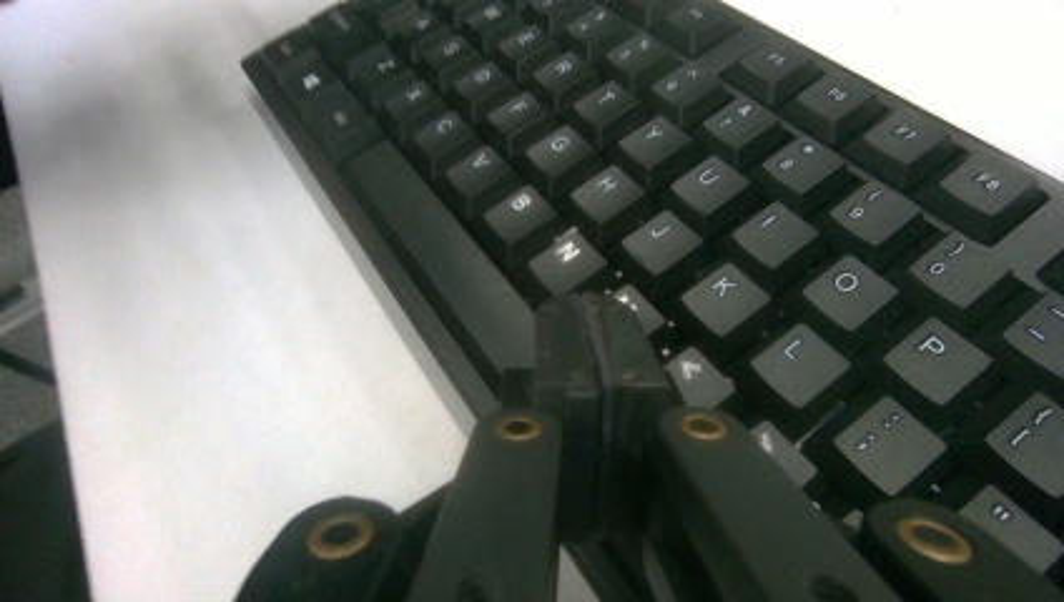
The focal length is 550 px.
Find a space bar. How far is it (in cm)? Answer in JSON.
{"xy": [483, 309], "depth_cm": 12.1}
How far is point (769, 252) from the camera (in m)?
0.114
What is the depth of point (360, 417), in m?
0.132
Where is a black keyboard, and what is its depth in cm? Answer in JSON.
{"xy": [618, 149], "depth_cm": 13.6}
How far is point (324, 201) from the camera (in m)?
0.170
